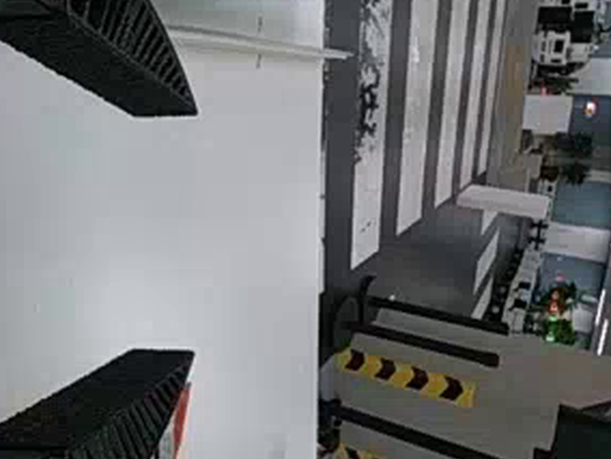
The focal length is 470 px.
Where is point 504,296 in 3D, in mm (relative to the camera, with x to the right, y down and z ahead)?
(4089, 1376, 9170)

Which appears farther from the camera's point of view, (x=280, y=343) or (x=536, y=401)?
(x=536, y=401)

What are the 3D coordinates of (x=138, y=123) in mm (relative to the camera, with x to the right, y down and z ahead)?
(-135, -87, 402)

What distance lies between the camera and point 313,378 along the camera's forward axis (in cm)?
75.2

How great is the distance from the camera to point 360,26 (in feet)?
7.58

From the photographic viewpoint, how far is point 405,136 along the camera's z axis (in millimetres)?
3141

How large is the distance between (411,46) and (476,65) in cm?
199.8

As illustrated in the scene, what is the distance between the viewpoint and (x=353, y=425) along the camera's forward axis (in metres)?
2.76

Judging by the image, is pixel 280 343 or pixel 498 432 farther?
pixel 498 432

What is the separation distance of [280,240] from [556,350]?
273.6cm

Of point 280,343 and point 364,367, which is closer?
point 280,343

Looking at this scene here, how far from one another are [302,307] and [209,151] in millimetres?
298

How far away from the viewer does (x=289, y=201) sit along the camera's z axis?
0.61 m

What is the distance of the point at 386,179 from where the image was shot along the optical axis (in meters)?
2.95

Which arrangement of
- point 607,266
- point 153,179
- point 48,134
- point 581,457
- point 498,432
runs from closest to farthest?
1. point 48,134
2. point 153,179
3. point 581,457
4. point 498,432
5. point 607,266

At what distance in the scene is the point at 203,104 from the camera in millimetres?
459

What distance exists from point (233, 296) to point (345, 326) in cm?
216.5

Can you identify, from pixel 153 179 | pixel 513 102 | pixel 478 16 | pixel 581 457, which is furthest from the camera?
pixel 513 102

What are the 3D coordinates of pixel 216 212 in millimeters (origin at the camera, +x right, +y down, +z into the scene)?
(-91, -18, 498)

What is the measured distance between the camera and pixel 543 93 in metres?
7.78

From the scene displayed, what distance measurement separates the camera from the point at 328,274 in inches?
96.12

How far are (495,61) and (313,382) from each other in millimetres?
5723

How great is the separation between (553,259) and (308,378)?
14.54m
